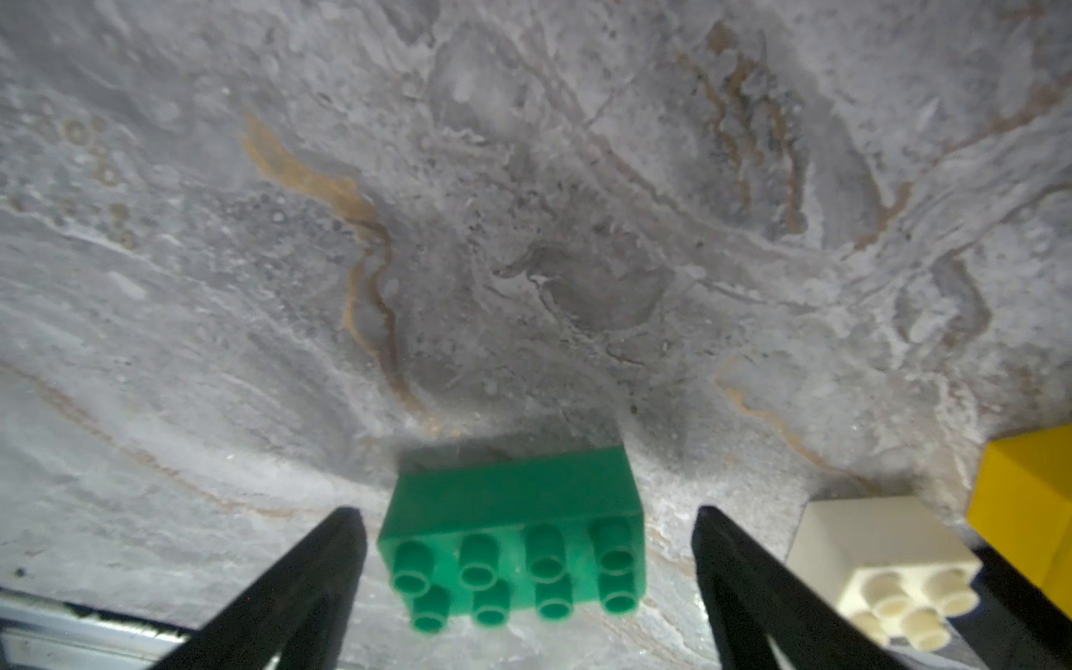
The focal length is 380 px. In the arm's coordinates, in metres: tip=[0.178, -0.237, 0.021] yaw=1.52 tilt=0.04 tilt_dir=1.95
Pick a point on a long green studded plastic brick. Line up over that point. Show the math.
Long green studded plastic brick: pixel (511, 488)
Where the gripper would land: (529, 530)
Gap right in the picture ≈ -0.003 m
Gap up in the picture ≈ 0.008 m
Picture right, in the arm's axes = (cos(yaw), sin(yaw)) = (cos(1.52), sin(1.52)) = (0.051, 0.999)
Picture up, in the arm's axes = (-sin(yaw), cos(yaw)) = (-0.999, 0.051)
Move = gap right × picture right + gap up × picture up = -0.003 × (0.051, 0.999) + 0.008 × (-0.999, 0.051) = (-0.008, -0.003) m
Target = tip + move = (0.178, -0.237) + (-0.008, -0.003) = (0.170, -0.240) m
Length of the move = √((-0.008)² + (-0.003)²) = 0.009 m
Lined up before moving (within 0.02 m)? 0.009 < 0.02, so yes
